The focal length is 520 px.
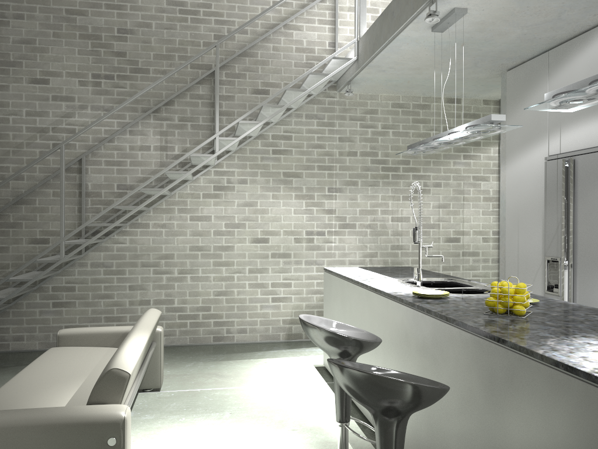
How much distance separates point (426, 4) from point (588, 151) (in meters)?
1.76

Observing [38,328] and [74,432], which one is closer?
[74,432]

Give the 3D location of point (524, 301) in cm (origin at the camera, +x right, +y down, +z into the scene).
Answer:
(108, 37, 248)

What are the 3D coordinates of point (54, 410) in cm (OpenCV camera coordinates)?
(-114, 87, 242)

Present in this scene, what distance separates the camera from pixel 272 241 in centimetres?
613

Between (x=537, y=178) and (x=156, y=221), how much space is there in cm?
401

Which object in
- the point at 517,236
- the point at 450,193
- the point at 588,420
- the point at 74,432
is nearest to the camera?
the point at 588,420

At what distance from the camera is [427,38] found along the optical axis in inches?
175

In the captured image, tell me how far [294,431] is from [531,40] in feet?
12.3

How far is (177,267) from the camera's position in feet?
19.5

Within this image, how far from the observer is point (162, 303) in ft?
19.4

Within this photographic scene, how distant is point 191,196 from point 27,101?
6.67 ft

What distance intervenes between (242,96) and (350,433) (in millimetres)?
4005

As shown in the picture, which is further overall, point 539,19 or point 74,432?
point 539,19

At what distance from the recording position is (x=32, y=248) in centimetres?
567

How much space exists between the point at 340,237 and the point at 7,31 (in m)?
4.35

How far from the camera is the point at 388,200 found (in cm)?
638

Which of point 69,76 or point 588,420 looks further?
point 69,76

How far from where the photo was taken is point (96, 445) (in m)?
2.39

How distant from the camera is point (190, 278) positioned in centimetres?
597

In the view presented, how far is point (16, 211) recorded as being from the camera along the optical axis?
18.5 ft

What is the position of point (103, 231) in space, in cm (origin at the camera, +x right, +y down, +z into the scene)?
(-186, 7, 492)

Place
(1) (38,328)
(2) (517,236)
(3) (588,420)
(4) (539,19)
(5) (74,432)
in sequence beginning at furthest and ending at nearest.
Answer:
(1) (38,328), (2) (517,236), (4) (539,19), (5) (74,432), (3) (588,420)
